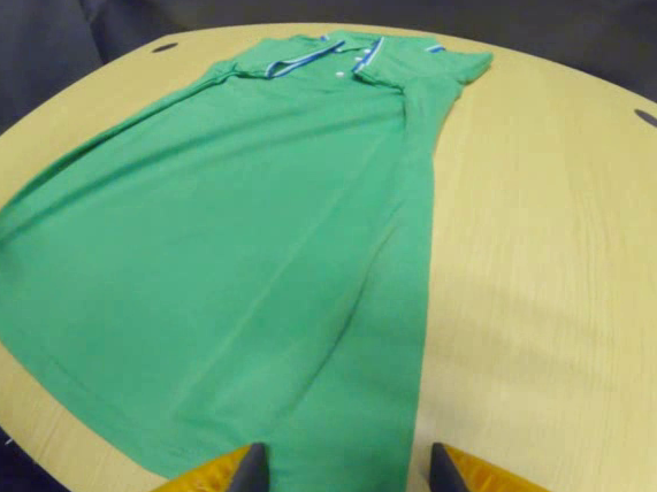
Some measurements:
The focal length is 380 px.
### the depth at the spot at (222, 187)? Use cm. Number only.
24.1

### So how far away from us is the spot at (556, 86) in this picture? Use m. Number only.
0.390

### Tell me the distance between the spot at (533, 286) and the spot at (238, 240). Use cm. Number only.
16.8

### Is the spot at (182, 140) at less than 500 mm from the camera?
Yes

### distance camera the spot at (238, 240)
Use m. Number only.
0.207

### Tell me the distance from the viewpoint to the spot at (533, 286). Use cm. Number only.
17.8

